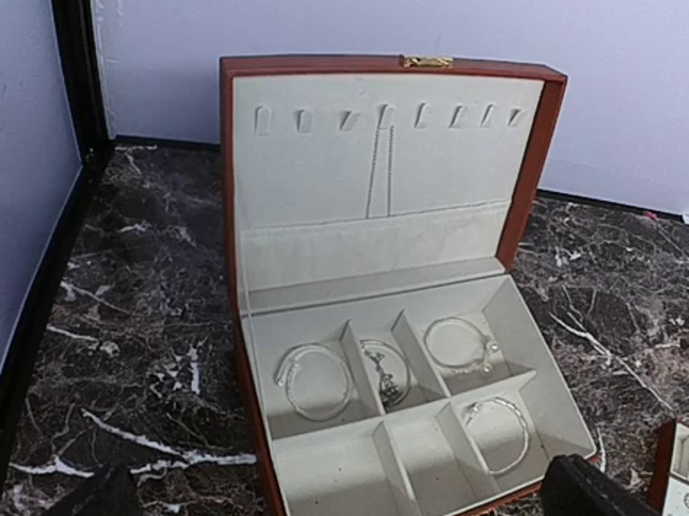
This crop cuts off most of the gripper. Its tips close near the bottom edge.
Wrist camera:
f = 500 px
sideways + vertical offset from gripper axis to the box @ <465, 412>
right by 10.2 cm, down by 19.2 cm
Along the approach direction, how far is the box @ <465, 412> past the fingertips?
roughly 21.7 cm
